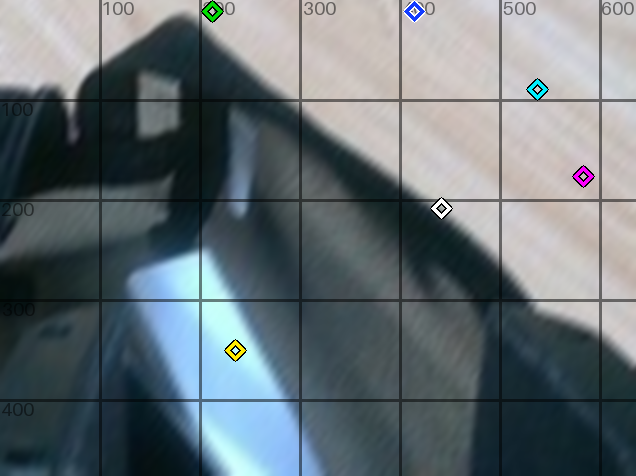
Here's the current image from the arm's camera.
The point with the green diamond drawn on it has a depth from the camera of 294 millimetres.
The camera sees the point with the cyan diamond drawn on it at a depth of 294 millimetres.
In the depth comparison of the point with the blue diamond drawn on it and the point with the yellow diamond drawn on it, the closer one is the point with the yellow diamond drawn on it.
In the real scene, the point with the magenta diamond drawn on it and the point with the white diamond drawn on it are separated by 43 millimetres, point to point.
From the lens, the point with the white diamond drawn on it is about 259 millimetres away.
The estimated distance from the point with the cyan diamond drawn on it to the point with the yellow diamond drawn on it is 139 millimetres.
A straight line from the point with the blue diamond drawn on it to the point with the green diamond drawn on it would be 60 millimetres long.
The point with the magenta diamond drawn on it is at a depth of 275 millimetres.
